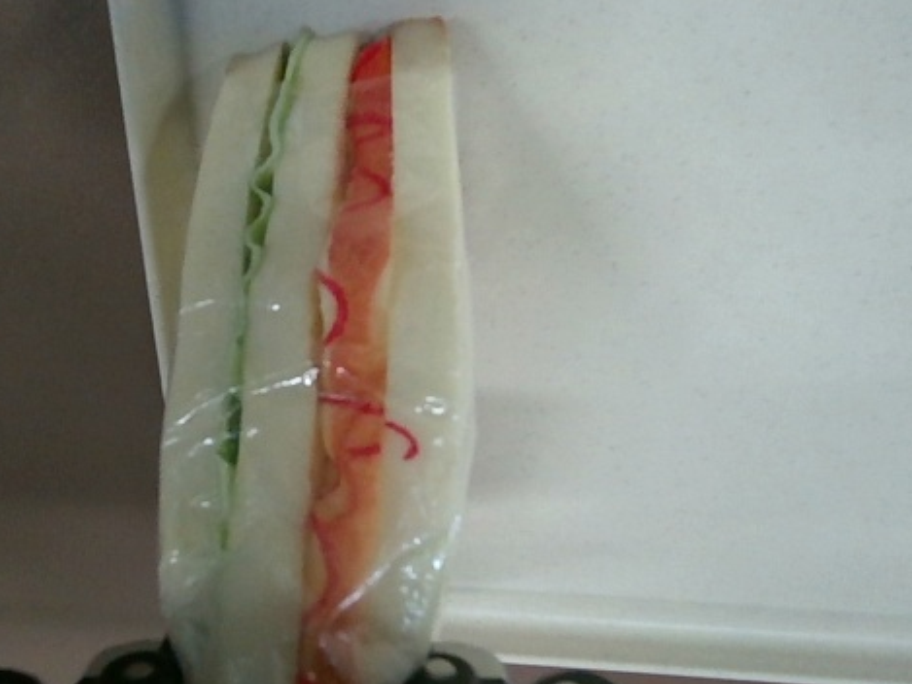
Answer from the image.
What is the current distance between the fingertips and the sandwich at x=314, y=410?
The sandwich at x=314, y=410 sits 6.5 cm from the gripper's fingertips.

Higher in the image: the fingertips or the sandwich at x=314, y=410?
In the image, the sandwich at x=314, y=410 appears higher than the fingertips.

